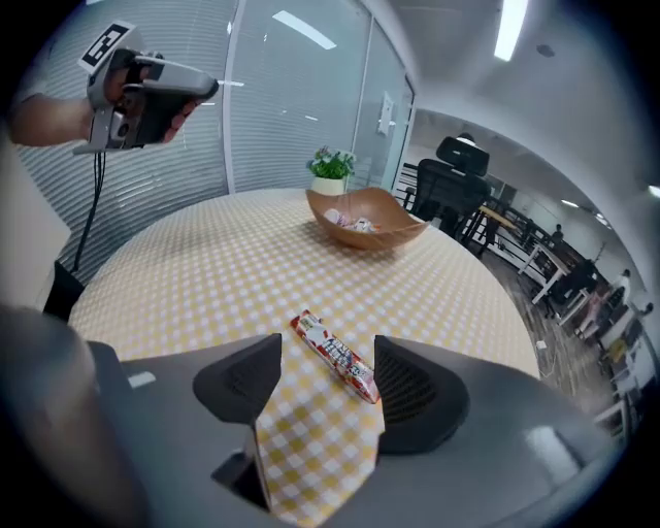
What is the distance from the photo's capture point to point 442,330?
176mm

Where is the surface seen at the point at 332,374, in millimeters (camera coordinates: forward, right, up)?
(131, 5, -110)

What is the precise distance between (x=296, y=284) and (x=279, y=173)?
838mm

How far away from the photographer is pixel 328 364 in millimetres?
137

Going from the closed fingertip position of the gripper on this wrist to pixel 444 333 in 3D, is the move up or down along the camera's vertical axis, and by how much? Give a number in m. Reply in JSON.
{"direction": "down", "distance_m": 0.046}

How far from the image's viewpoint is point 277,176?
816mm

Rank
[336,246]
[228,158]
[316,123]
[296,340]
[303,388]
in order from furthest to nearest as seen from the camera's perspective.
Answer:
1. [316,123]
2. [228,158]
3. [336,246]
4. [296,340]
5. [303,388]

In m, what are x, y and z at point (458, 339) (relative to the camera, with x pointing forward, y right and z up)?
(0.163, 0.180, -0.109)

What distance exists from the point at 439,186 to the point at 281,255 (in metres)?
1.137

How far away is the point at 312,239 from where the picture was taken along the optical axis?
321 mm

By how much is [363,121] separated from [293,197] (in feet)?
4.189

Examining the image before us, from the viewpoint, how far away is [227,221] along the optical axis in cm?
35.4

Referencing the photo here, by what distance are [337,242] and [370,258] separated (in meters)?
0.076

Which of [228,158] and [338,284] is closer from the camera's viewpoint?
[338,284]

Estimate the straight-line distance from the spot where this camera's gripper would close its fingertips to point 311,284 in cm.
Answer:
11.9

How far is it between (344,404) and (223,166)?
0.859 m

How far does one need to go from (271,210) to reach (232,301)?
31.7 cm

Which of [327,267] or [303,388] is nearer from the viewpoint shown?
[303,388]

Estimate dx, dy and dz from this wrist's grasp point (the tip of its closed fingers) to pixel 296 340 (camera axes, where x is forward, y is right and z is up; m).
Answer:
(0.048, -0.026, -0.033)

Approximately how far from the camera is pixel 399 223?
0.338 metres

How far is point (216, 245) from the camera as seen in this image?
0.269 meters

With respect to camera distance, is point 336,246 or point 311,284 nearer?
point 311,284

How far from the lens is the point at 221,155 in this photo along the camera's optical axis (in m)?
0.524

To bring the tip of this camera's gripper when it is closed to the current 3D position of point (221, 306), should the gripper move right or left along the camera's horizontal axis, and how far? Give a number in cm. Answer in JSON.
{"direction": "left", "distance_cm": 12.8}

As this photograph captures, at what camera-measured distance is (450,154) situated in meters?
0.686

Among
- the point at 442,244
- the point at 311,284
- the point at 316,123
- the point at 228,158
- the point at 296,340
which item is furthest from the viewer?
the point at 316,123

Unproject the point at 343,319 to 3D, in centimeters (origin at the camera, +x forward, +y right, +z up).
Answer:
(18.3, 2.0, -7.1)
